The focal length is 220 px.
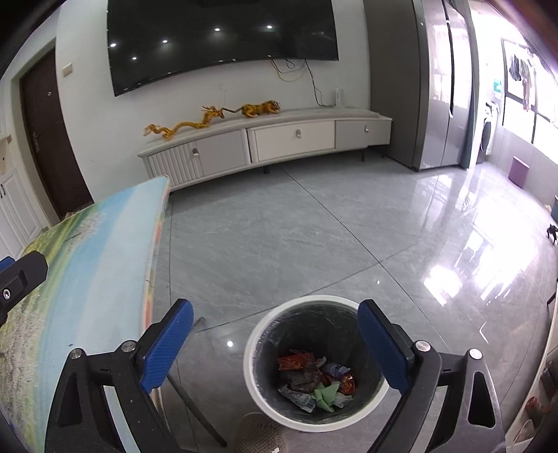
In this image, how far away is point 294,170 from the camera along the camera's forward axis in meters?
1.451

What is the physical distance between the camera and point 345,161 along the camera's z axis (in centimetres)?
154.1

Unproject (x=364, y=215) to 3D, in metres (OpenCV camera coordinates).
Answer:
(0.452, -0.141, 1.017)

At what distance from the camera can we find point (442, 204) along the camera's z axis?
41.89 inches

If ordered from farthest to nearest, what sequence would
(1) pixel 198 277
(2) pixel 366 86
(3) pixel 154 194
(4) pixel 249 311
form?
(2) pixel 366 86 > (1) pixel 198 277 > (4) pixel 249 311 > (3) pixel 154 194

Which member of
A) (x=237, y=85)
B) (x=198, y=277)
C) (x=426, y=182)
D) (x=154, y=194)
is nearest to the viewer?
(x=154, y=194)

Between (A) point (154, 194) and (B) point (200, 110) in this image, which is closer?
(A) point (154, 194)

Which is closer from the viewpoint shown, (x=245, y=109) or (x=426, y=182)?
(x=245, y=109)

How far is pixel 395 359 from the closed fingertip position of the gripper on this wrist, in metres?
0.079

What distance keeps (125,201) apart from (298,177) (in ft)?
3.806

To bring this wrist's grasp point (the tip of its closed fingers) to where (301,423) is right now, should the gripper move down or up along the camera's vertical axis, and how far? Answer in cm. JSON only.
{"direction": "down", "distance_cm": 21.6}

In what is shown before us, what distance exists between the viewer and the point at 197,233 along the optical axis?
39.91 inches

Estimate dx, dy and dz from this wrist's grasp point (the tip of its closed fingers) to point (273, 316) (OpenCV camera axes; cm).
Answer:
(-0.5, 9.5, 23.8)

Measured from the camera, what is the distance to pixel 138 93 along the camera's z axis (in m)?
0.907

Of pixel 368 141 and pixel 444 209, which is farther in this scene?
pixel 368 141

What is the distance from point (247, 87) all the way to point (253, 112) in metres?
0.227

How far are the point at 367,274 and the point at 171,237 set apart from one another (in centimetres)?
92.3

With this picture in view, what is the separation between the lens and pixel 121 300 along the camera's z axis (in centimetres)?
17.4

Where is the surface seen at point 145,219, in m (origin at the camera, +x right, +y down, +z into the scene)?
(-0.196, -0.035, 0.281)

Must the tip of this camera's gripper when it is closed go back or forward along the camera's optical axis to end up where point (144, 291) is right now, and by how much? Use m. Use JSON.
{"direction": "forward", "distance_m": 0.053}

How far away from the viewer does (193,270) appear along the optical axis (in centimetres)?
83.2

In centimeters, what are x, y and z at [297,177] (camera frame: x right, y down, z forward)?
(14.6, -43.3, 136.9)

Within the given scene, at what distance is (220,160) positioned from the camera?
1.169 meters

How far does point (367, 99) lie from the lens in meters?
1.492

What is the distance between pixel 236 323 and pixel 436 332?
2.225 ft

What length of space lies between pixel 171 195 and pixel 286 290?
1121 millimetres

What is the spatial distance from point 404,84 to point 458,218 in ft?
3.520
